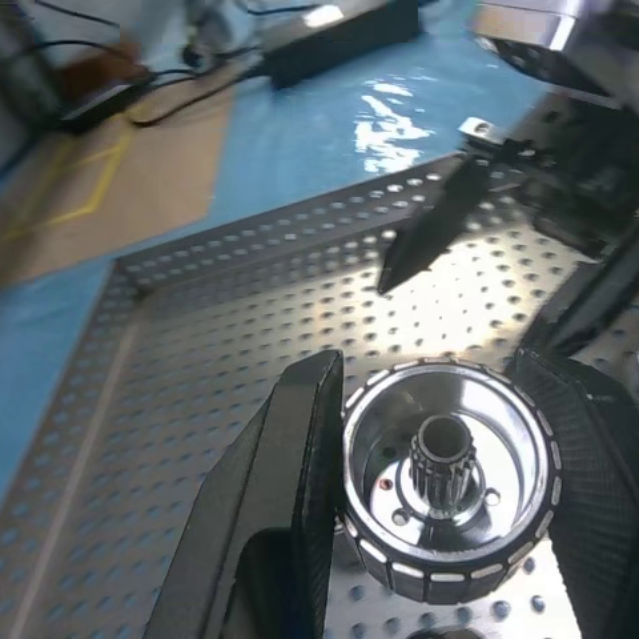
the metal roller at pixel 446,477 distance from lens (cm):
8.0
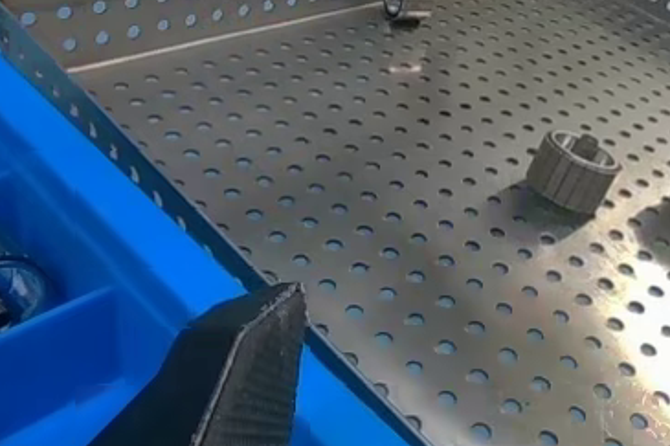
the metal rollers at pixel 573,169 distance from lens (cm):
29.4
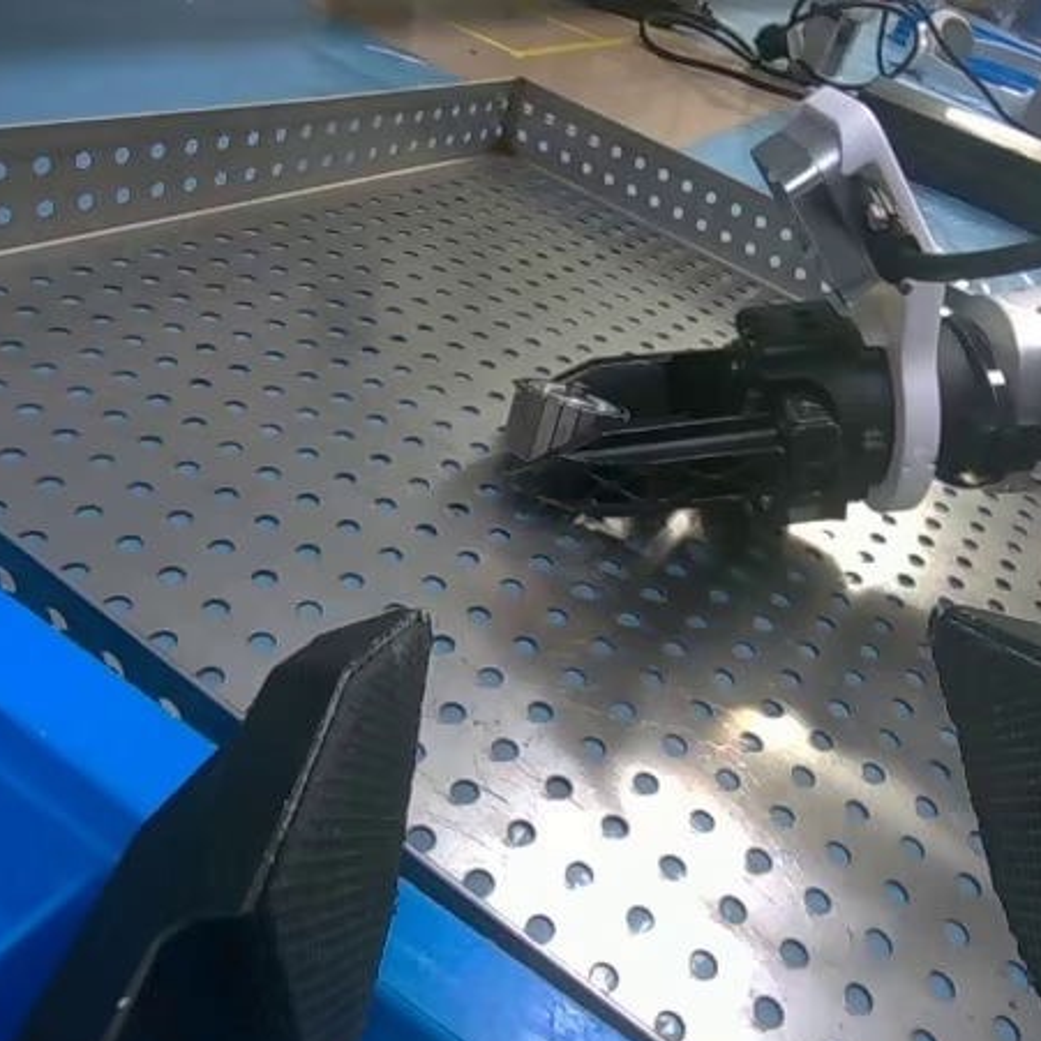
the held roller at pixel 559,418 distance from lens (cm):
26.3
